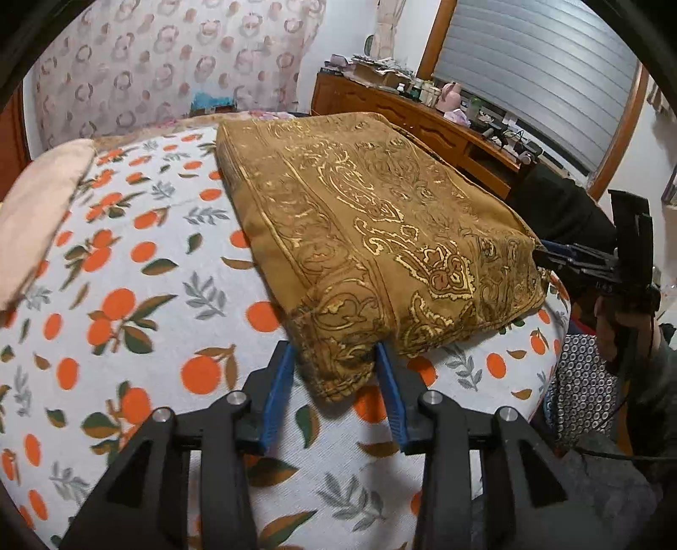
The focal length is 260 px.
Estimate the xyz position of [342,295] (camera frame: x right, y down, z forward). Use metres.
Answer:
(0.003, 0.006, 0.124)

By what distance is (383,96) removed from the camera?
1.362 meters

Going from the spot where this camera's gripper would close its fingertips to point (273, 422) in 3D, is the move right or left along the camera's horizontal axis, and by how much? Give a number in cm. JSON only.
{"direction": "left", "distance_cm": 2.1}

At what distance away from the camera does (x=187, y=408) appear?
10.4 centimetres

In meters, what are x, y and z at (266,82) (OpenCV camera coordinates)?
(-0.560, -1.587, 1.567)

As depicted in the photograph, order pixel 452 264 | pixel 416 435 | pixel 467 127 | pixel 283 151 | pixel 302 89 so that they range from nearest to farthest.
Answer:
pixel 416 435 → pixel 452 264 → pixel 283 151 → pixel 467 127 → pixel 302 89

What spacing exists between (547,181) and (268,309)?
2.700 ft

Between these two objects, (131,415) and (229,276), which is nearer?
(131,415)

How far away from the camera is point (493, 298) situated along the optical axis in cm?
17.2

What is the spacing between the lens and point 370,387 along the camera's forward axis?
137 millimetres

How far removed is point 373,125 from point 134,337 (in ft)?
1.159

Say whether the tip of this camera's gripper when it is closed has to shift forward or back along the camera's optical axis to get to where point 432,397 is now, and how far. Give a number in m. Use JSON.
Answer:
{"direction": "back", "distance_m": 0.055}

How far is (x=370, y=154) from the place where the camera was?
24.3cm

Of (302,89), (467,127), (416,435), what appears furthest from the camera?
(302,89)

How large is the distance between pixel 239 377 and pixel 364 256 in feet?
0.314

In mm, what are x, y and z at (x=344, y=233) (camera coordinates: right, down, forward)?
(5, -31, 166)

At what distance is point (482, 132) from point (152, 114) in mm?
2240

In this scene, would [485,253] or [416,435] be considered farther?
[485,253]

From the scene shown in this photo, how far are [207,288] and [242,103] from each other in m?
2.146

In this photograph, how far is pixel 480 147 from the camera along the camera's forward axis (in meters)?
1.029

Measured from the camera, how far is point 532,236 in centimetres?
23.1

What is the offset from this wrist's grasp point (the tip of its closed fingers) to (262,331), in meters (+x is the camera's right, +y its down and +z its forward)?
(-0.042, -0.006, 0.012)

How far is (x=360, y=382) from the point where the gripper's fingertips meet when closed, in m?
0.021

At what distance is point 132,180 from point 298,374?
10.61 inches

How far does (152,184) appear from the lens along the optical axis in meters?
0.205

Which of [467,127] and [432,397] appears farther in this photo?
[467,127]

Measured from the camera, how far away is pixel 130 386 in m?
0.099
